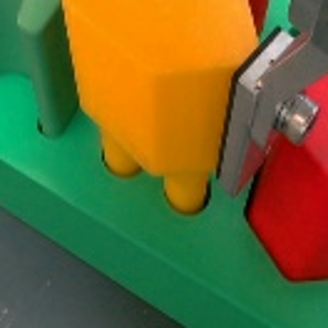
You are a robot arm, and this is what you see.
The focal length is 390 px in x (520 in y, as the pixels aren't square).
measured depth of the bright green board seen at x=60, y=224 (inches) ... 8
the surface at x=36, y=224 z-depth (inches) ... 8
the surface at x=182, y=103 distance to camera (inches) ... 5
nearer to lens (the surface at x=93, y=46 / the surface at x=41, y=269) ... surface at x=93, y=46
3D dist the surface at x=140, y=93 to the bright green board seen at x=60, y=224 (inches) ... 4
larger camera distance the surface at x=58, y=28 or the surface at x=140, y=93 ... surface at x=58, y=28
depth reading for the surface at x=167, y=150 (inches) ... 5
